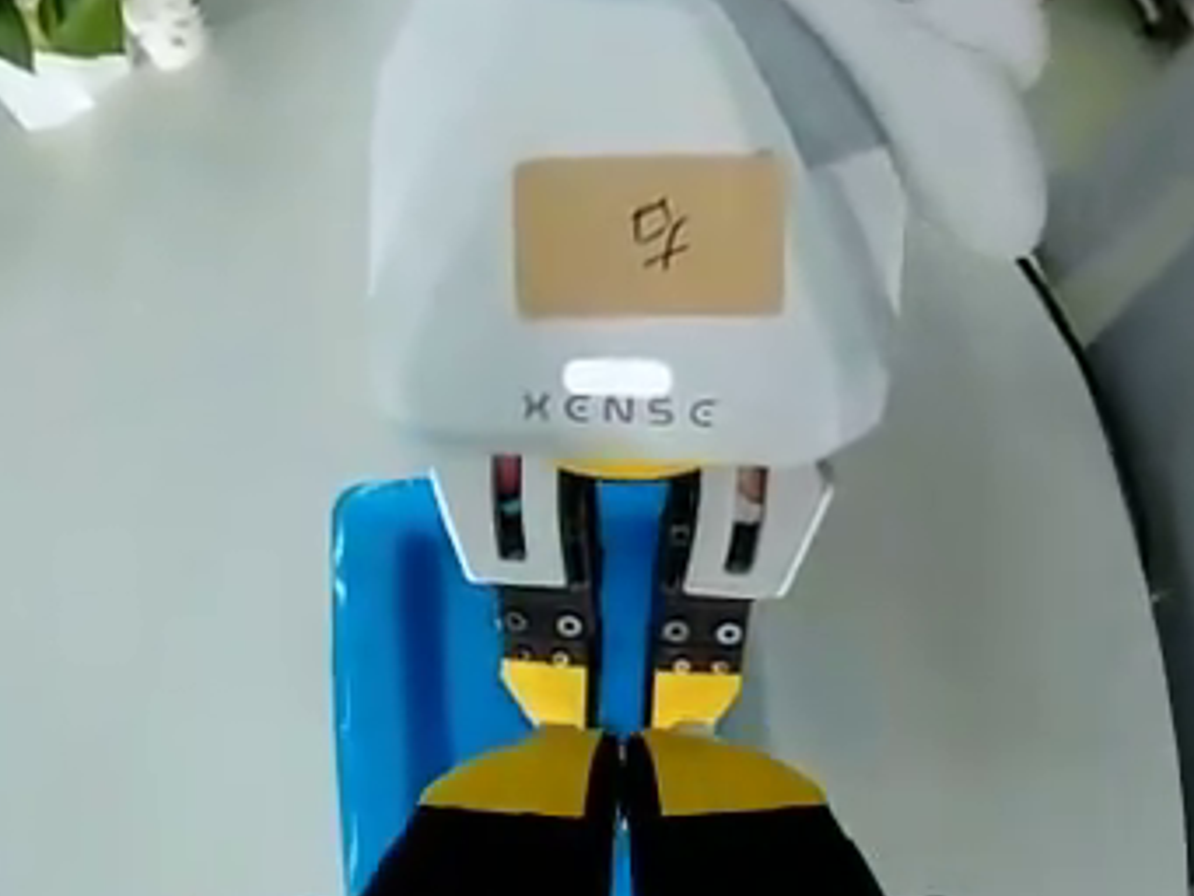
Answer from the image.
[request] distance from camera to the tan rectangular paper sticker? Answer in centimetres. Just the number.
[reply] 7
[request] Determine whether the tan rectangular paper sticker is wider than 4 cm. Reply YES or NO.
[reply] NO
